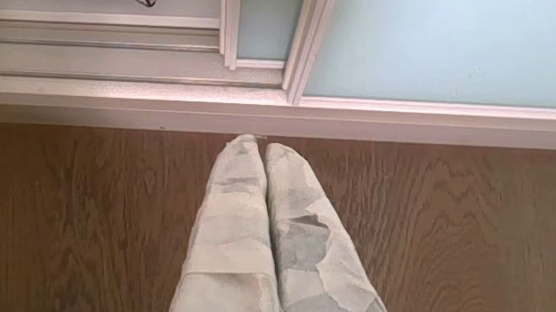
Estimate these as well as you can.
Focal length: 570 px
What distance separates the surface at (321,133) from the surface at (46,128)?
33.1 cm
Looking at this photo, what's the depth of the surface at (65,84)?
62.3 cm
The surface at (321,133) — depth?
70.0 cm
